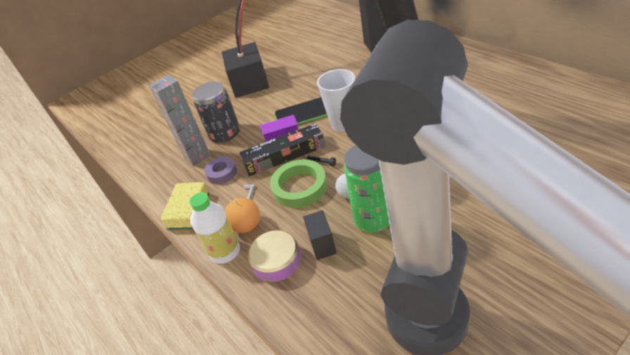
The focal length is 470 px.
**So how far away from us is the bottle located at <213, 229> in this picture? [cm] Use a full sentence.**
From the viewpoint of this photo, the bottle located at <213, 229> is 75.5 centimetres away.

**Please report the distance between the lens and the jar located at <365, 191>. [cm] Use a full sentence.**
Seen from the camera, the jar located at <365, 191> lies at a depth of 72.7 centimetres.

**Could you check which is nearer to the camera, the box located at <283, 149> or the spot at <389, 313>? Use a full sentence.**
Of the spot at <389, 313> and the box located at <283, 149>, the one nearer the lens is the spot at <389, 313>.

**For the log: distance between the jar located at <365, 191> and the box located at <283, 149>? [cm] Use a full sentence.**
The box located at <283, 149> lies at a distance from the jar located at <365, 191> of about 27.8 centimetres.

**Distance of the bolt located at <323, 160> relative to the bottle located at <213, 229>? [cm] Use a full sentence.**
Between the bottle located at <213, 229> and the bolt located at <323, 160>, the distance is 28.3 centimetres.

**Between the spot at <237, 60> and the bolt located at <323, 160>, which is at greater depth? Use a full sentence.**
Depth comparison of the spot at <237, 60> and the bolt located at <323, 160>: the farther is the spot at <237, 60>.

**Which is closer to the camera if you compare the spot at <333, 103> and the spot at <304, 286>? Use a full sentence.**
Of the spot at <333, 103> and the spot at <304, 286>, the lower depth value goes to the spot at <304, 286>.

